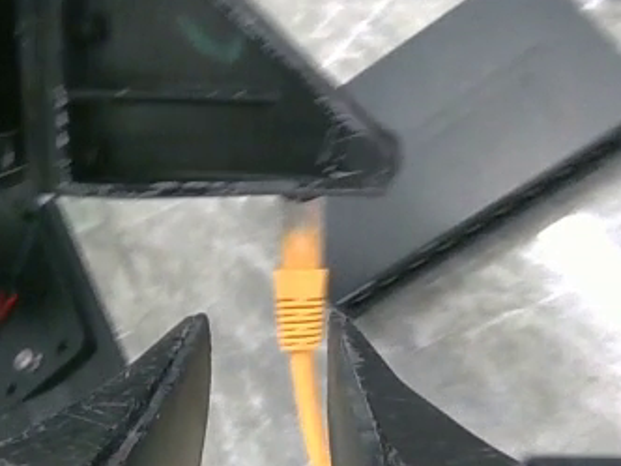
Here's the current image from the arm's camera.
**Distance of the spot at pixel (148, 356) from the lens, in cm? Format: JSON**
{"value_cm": 11.9}

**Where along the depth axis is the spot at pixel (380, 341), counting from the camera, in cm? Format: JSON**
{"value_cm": 32.9}

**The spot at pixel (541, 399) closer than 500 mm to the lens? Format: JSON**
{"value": true}

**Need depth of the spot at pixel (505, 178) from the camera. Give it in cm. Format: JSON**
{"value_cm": 30.4}

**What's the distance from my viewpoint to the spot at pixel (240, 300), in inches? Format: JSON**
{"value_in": 14.6}

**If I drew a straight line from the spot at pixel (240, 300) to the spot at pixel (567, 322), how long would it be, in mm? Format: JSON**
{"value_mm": 158}

